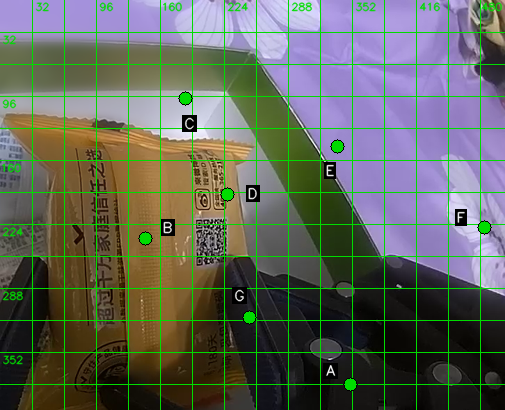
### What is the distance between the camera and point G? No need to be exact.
Depth: 10 centimetres.

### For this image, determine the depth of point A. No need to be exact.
Its depth is about 7 centimetres.

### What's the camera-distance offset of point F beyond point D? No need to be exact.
Looks like 33 centimetres.

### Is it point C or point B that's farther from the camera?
Point C is further away.

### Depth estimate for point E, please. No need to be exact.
Point E sits about 35 centimetres away.

